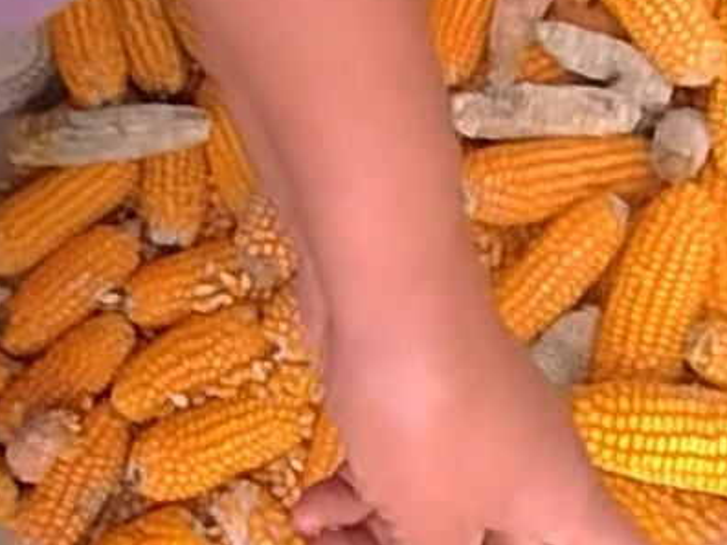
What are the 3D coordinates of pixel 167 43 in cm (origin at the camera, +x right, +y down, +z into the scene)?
(-10.5, -12.3, 63.8)

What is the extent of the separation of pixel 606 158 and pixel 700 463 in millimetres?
152

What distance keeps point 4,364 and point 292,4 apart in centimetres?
38.2

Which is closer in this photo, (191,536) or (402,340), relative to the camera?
(402,340)

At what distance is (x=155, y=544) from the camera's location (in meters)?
0.572

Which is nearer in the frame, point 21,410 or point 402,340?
point 402,340

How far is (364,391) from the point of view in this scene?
11.87 inches

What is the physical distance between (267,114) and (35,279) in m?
0.349

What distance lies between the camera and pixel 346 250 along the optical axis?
0.962 feet

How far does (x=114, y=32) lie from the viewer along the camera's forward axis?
63.1cm

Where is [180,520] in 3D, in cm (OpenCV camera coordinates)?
(-8.8, 11.9, 58.0)

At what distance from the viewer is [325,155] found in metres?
0.289

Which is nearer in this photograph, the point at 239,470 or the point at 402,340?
the point at 402,340

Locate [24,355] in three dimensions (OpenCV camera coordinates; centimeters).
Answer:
(-17.4, 4.3, 60.9)

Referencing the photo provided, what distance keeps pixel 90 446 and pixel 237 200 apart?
14.8 centimetres

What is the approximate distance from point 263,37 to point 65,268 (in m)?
0.353

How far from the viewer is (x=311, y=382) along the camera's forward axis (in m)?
0.600

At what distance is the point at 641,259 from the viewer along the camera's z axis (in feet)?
1.889

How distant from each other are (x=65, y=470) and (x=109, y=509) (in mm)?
37

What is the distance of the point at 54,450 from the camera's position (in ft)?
1.871

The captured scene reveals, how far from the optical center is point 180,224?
622mm
